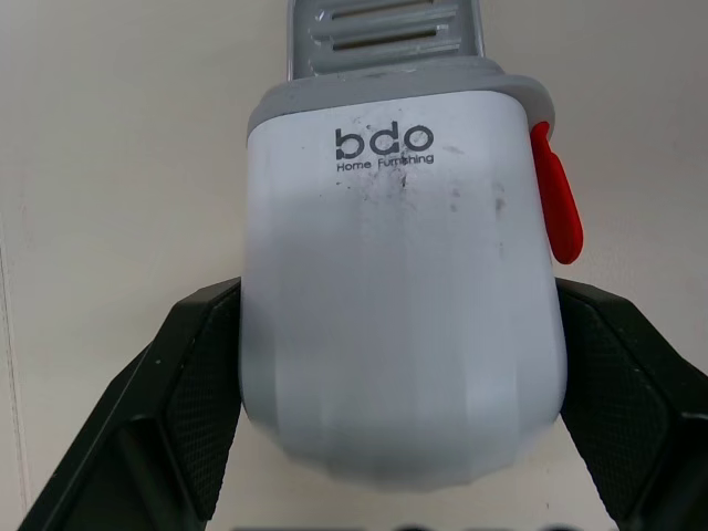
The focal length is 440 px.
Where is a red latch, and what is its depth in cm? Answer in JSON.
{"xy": [555, 211], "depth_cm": 9.3}
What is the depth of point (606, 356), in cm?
6.9
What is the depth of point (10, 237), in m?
0.17
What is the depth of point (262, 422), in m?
0.08
